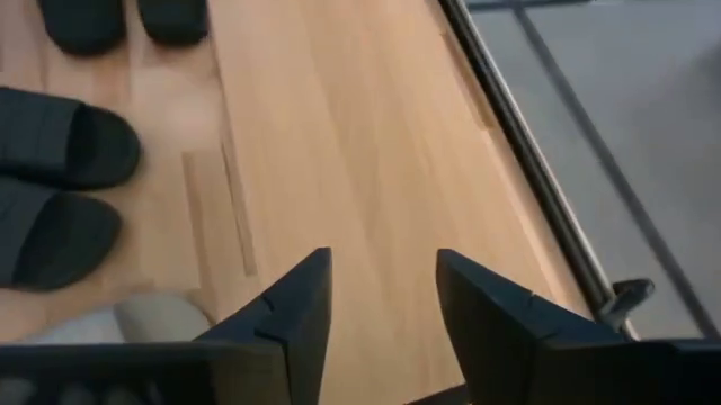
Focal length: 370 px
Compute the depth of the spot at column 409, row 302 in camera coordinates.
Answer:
Relative to the camera, the spot at column 409, row 302 sits at a depth of 396mm.
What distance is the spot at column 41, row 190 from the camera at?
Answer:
Looking through the camera, the spot at column 41, row 190 is about 338mm away.
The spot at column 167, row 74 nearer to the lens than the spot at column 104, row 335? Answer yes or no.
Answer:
no
